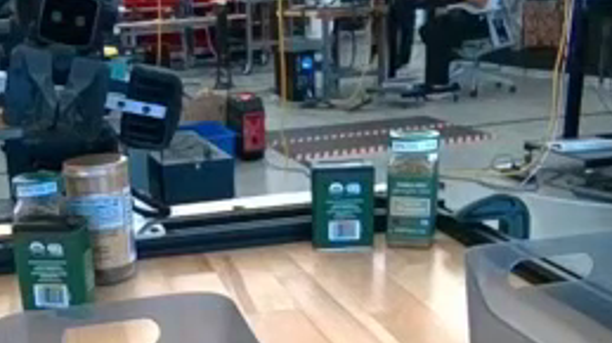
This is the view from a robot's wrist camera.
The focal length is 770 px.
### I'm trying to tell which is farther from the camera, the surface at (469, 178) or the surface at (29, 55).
the surface at (469, 178)

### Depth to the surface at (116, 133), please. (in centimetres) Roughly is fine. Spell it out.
sixty-three centimetres

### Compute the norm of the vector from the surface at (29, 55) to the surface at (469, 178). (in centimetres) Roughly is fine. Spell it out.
three hundred fifty-nine centimetres

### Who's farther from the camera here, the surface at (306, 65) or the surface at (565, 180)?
the surface at (306, 65)

